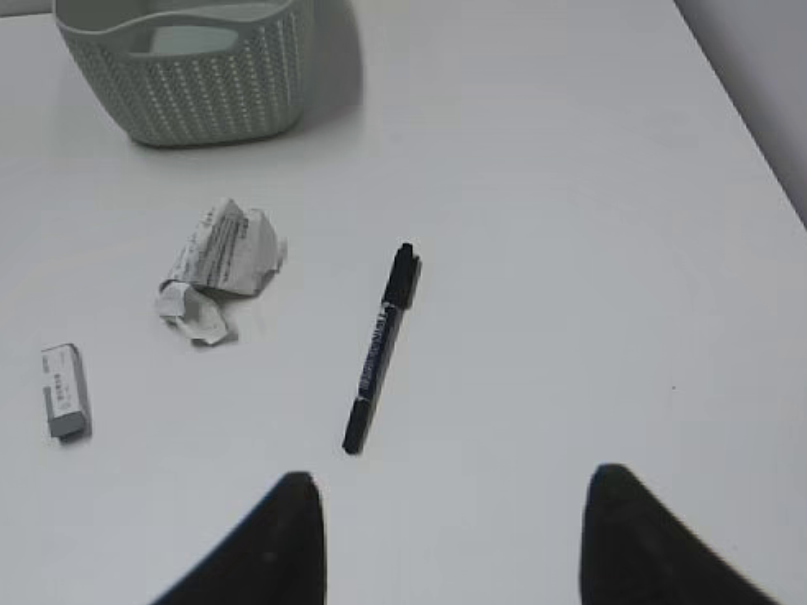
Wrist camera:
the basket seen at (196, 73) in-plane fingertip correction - 14.4cm to the left, 3.2cm up
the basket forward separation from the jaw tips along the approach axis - 40.4cm
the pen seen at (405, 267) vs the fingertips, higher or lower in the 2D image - higher
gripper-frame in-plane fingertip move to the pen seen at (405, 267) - 2.3cm to the left, 6.2cm down
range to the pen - 44.4cm
